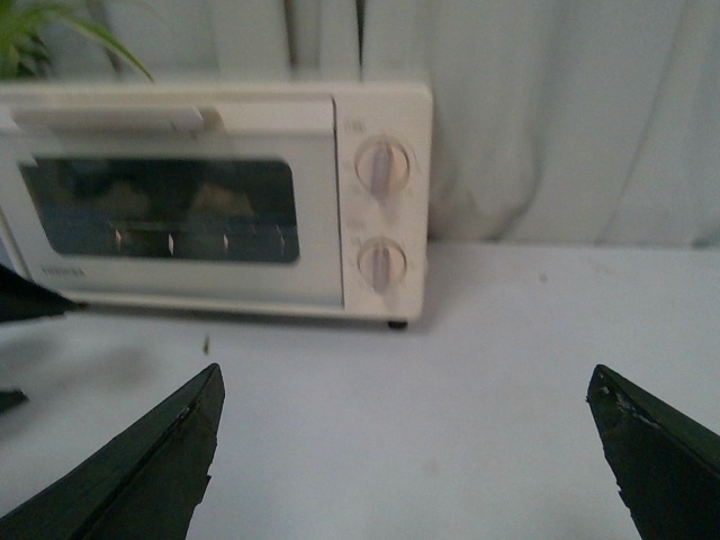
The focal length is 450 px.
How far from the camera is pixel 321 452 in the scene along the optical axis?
0.282 meters

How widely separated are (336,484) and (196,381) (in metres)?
0.202

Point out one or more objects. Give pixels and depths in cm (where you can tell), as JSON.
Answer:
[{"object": "knobs", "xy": [384, 168], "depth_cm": 29.8}, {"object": "handle", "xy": [108, 115], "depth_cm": 30.3}, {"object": "oven", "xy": [215, 203]}]

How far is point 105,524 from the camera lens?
0.061m

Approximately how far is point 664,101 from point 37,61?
66.2 cm

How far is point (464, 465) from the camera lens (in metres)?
0.274

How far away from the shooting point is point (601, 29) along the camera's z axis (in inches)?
16.69

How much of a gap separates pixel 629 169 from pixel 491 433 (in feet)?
1.182

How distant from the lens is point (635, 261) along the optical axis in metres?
0.515

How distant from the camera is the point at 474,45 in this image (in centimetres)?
44.5

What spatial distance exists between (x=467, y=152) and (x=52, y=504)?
49.7cm

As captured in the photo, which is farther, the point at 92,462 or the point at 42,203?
the point at 42,203

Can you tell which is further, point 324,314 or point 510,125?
point 510,125

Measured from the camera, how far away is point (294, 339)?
15.20 inches

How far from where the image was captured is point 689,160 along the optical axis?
47.8 centimetres

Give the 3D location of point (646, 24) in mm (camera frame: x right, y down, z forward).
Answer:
(268, -236, 417)

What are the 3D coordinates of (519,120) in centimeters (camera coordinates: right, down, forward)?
(16.9, -16.5, 47.5)

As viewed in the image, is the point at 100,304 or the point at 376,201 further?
the point at 100,304
